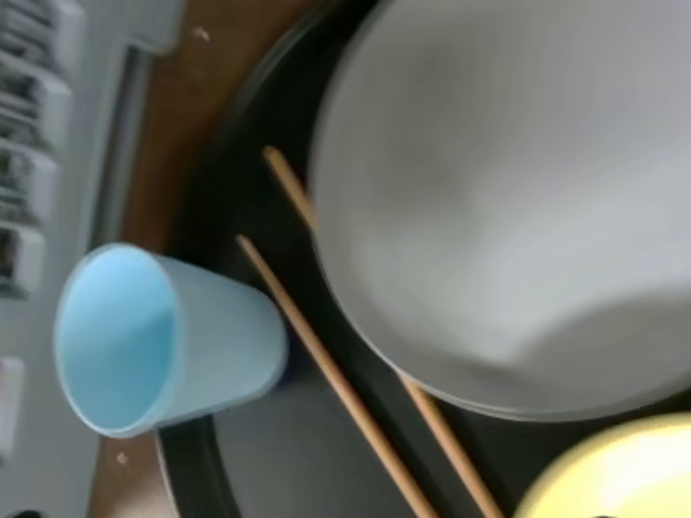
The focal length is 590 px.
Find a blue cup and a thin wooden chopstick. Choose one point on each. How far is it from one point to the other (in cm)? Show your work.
Blue cup: at (199, 338), depth ≈ 22.9 cm
Thin wooden chopstick: at (451, 445), depth ≈ 24.2 cm
Difference across the image ≈ 11.0 cm
Depth difference = 24.2 - 22.9 = 1.3 cm
Total distance = sqrt(difference across the image^2 + depth difference^2) = sqrt(11.0^2 + 1.3^2) = 11.1 cm
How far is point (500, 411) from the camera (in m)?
0.215
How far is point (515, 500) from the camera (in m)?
0.232
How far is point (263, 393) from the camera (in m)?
0.297
